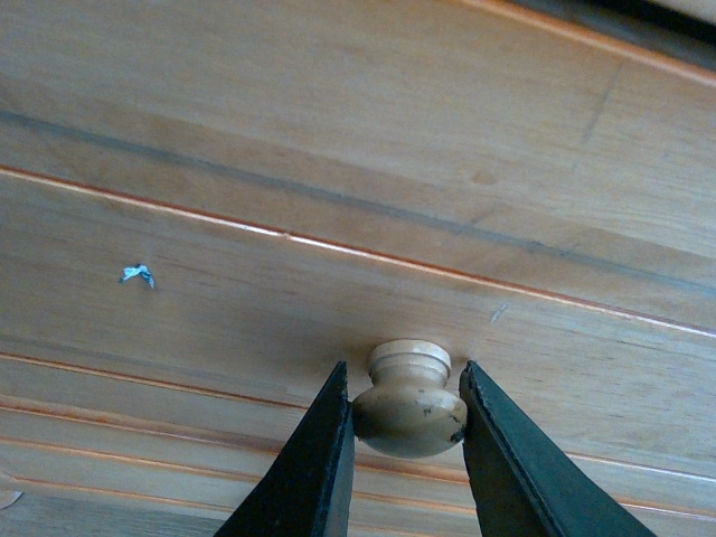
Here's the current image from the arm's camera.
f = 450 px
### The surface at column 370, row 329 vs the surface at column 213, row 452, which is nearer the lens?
the surface at column 370, row 329

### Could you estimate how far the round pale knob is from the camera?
approx. 8.2 cm

